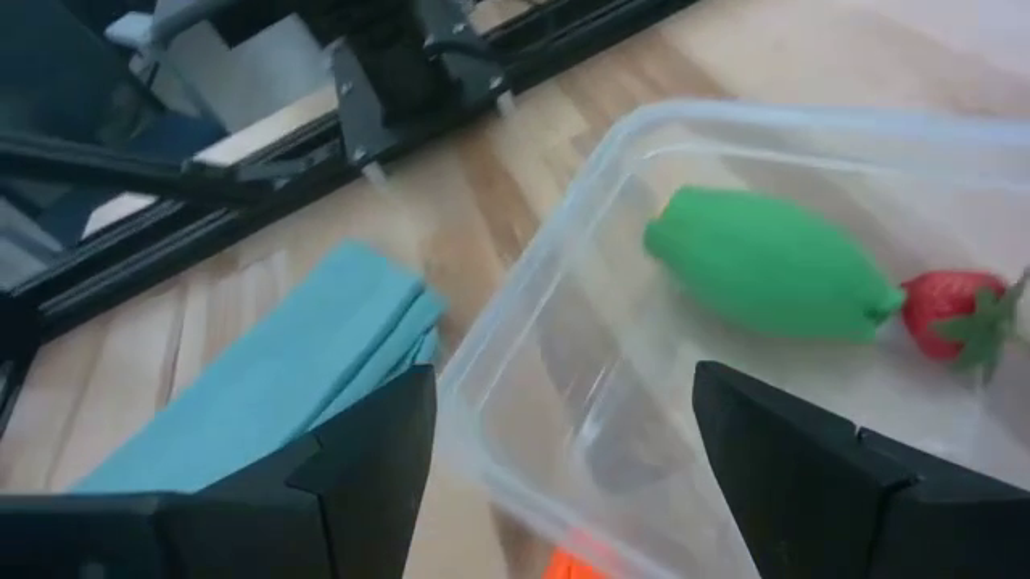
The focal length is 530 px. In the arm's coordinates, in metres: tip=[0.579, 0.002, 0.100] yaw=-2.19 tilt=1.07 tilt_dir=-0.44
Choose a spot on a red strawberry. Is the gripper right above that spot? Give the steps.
Red strawberry: pixel (953, 314)
Going straight down, the gripper lands at: (641, 523)
Error right in the image ≈ 0.112 m
Error up in the image ≈ 0.045 m
Image right, in the arm's axes = (cos(yaw), sin(yaw)) = (cos(-2.19), sin(-2.19)) = (-0.580, -0.814)
Image up, in the arm's axes = (-sin(yaw), cos(yaw)) = (0.814, -0.580)
Move = error right * image right + error up * image up = 0.112 * (-0.580, -0.814) + 0.045 * (0.814, -0.580) = (-0.028, -0.117) m
Goal = tip + move = (0.579, 0.002) + (-0.028, -0.117) = (0.551, -0.115) m
Distance to move = sqrt((-0.028)^2 + (-0.117)^2) = 0.120 m
Lined up (within 0.02 m)? 0.120 >= 0.02, so no
